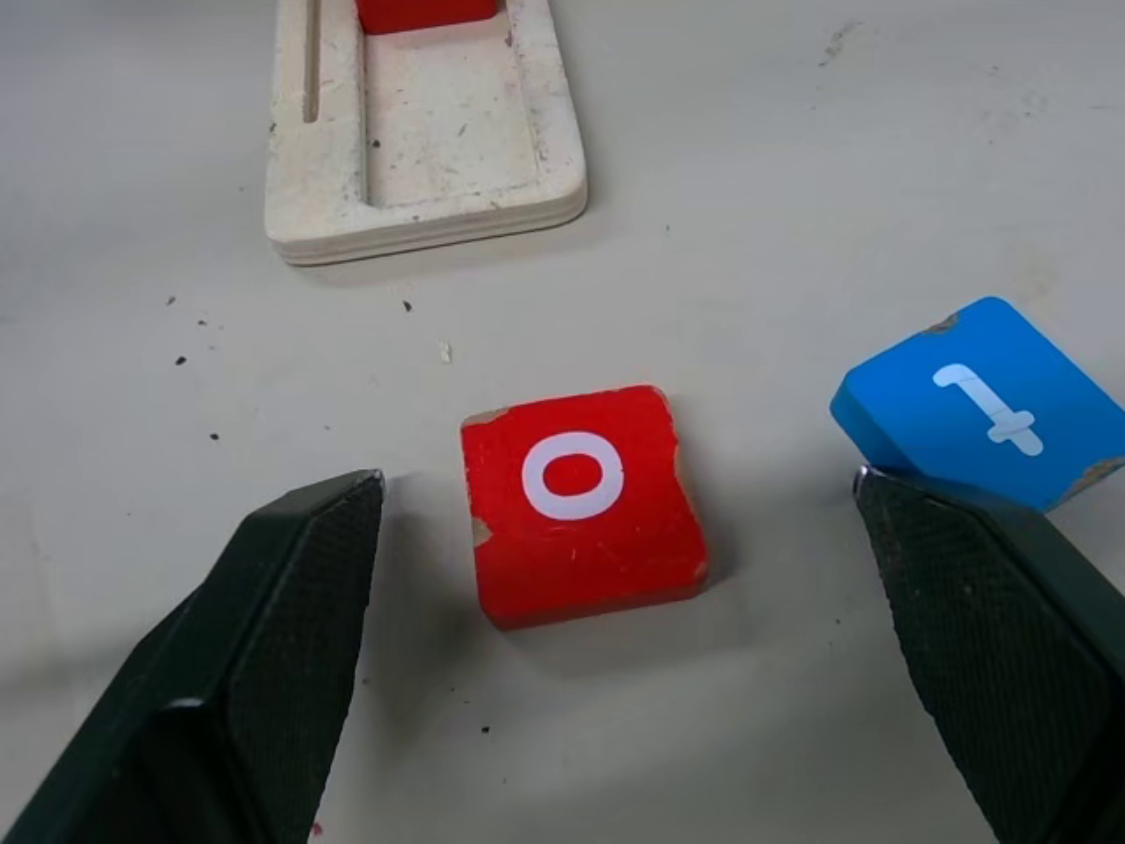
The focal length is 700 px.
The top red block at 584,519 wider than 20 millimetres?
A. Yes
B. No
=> A
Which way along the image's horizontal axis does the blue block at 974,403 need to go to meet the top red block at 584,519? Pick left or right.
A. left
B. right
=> A
